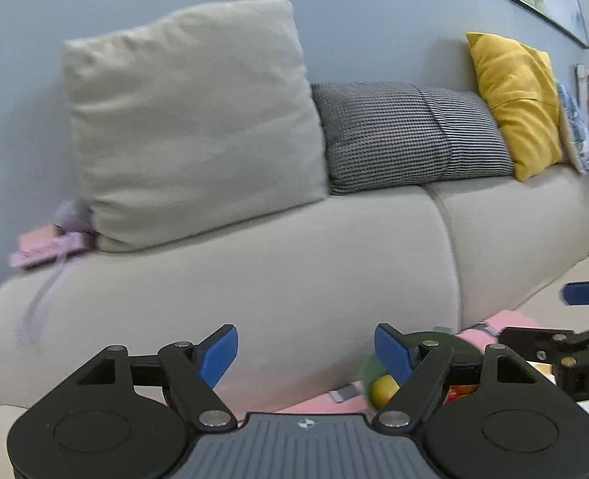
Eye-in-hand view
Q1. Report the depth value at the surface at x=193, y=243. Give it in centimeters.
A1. The surface at x=193, y=243 sits about 43.2 centimeters away.

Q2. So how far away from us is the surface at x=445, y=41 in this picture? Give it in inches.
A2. 24.3 inches.

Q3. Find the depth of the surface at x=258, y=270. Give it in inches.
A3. The surface at x=258, y=270 sits about 17.1 inches away.

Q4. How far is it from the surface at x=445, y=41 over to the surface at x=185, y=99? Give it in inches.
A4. Straight line: 26.4 inches.

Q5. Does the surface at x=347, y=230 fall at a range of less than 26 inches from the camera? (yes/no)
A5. Yes

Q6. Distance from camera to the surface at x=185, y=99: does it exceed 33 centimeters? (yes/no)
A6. Yes

